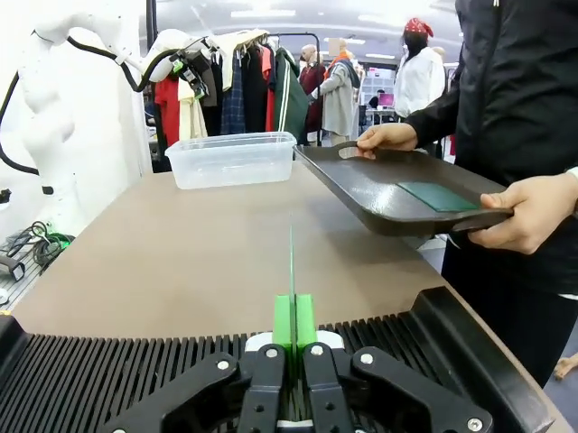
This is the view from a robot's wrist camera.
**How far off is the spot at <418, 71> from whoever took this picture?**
2039 millimetres

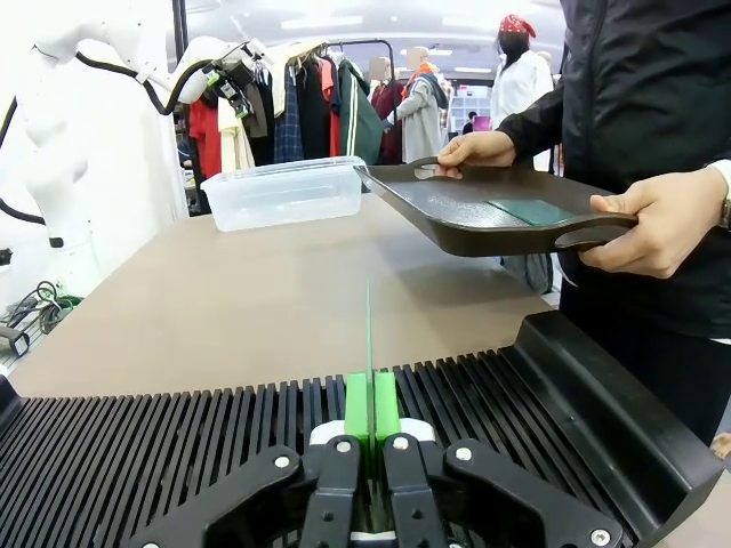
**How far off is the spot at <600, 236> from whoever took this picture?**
305 millimetres

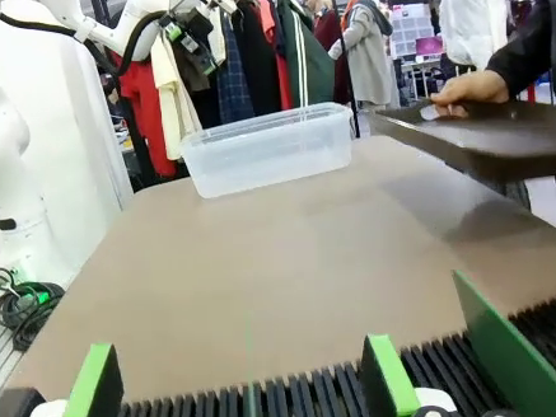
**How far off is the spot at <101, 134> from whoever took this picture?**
2089 millimetres

